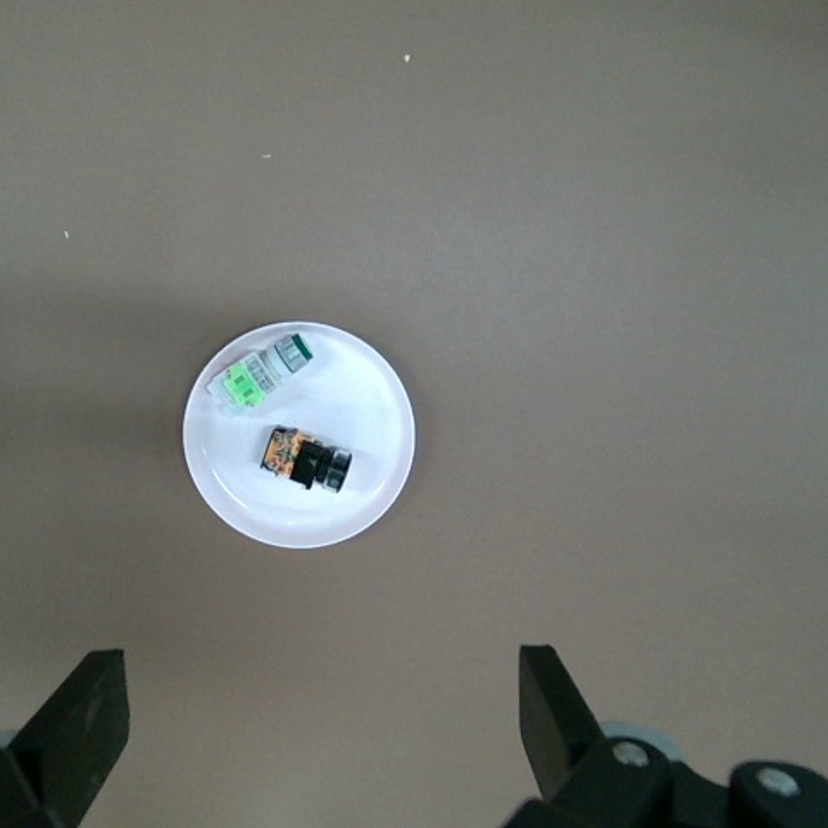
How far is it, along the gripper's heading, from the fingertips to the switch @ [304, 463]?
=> 36.1 centimeters.
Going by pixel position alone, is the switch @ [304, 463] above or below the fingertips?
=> Above.
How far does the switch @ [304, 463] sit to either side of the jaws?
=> Left 3.4 centimeters.
